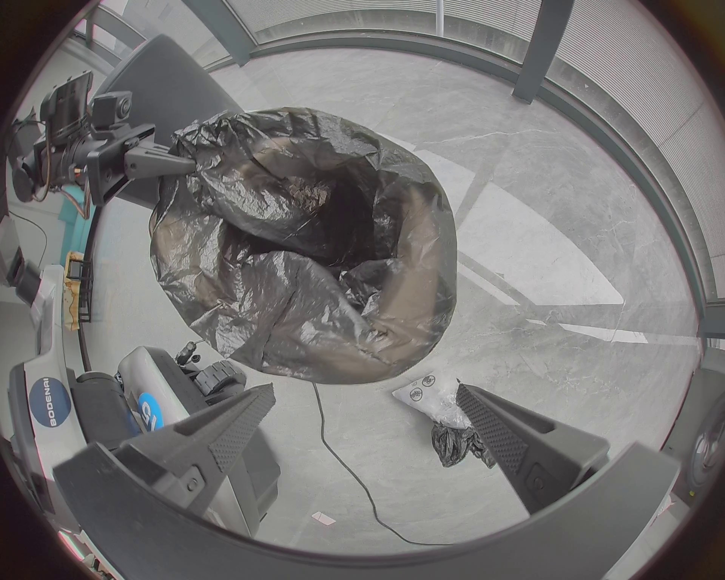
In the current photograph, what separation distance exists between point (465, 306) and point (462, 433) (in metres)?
0.22

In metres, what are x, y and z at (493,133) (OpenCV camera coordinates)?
(0.330, -0.396, 0.352)

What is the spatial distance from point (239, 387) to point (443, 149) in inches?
29.73

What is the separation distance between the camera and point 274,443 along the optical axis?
16.39 inches

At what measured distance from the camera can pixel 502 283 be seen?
0.34 metres

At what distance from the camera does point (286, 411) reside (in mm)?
413

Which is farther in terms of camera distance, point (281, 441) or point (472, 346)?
point (281, 441)

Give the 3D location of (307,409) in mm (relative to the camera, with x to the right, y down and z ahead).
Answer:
(-127, 274, 402)

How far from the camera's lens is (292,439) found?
1.333 feet

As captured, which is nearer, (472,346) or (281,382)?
(472,346)

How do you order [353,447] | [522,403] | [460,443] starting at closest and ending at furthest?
[460,443]
[522,403]
[353,447]

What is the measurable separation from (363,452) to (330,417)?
115mm

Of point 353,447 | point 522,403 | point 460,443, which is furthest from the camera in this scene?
point 353,447

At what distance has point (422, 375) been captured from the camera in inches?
14.16

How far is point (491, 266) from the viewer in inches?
13.53

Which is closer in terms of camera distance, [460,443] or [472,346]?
[460,443]

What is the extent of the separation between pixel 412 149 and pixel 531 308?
0.44 m

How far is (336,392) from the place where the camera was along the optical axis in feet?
1.28

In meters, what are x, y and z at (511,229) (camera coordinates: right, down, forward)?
(0.310, -0.127, 0.337)

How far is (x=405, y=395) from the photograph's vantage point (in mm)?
315

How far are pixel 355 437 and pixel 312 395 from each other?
0.14 meters

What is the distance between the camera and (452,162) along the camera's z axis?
371 millimetres

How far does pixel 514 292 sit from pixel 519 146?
14.80 inches
